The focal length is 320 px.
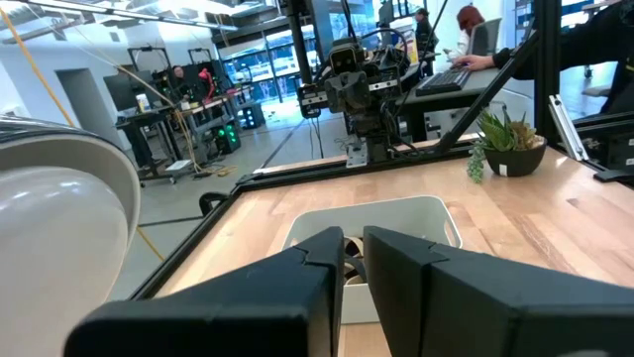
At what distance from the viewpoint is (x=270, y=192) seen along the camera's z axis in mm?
787

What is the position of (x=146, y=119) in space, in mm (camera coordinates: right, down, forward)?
(-2173, -781, 3994)

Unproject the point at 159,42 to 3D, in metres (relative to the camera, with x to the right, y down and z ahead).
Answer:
(-2.308, -2.019, 4.600)

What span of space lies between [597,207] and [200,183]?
393.1 centimetres

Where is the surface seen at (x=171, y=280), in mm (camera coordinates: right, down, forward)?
(-240, 160, 519)

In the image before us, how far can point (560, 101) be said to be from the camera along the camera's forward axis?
642 millimetres

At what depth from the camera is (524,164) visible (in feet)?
1.835

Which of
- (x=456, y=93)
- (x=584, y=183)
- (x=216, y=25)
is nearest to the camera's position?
(x=584, y=183)

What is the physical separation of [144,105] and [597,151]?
4402 millimetres

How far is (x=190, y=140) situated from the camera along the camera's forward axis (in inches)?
171.73

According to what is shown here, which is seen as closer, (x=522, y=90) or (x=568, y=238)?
(x=568, y=238)

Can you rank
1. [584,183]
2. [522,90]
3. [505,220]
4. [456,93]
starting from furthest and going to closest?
[456,93]
[522,90]
[584,183]
[505,220]

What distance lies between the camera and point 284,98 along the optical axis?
481.3 cm

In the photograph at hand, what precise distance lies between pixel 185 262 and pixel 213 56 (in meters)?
4.760

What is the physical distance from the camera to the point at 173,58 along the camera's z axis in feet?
15.257

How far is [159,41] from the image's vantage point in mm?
4593

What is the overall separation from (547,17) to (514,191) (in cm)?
35.8

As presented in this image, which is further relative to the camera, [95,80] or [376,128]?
[95,80]

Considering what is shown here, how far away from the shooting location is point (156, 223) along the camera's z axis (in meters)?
3.039

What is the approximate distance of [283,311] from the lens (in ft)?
0.122

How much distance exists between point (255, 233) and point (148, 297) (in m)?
0.202

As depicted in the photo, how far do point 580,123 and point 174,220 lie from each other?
120.54 inches

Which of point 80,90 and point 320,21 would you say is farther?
point 80,90
